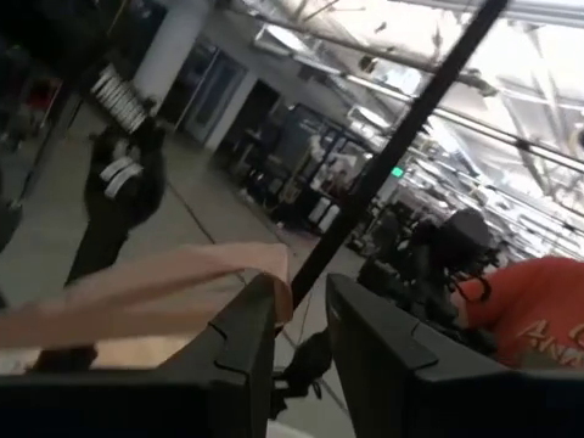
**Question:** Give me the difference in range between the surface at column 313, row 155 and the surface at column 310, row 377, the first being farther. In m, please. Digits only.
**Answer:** 4.53

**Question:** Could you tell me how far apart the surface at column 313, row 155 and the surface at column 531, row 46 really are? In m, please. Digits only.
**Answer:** 2.87

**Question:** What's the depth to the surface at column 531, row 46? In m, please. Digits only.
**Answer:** 3.12

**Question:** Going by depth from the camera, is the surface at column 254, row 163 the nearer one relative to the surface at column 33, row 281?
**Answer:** Nope.

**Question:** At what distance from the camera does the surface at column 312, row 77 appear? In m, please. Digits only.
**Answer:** 5.38

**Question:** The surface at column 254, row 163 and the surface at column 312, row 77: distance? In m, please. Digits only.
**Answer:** 1.41

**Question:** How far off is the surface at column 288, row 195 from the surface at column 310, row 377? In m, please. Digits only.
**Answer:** 4.69

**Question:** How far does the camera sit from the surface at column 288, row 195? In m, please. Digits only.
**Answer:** 5.61

